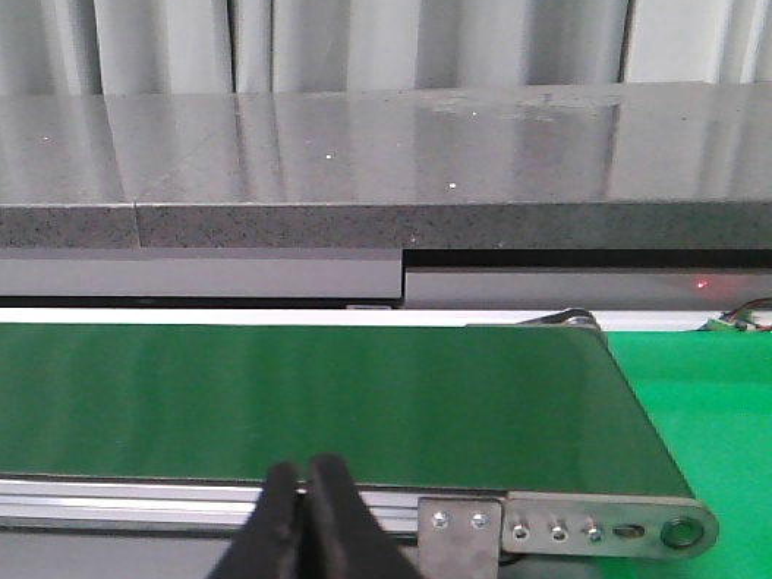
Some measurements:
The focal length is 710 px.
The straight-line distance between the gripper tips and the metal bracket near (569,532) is 0.202 meters.
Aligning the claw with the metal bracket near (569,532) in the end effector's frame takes 0.104 meters to the right and 0.107 meters down.
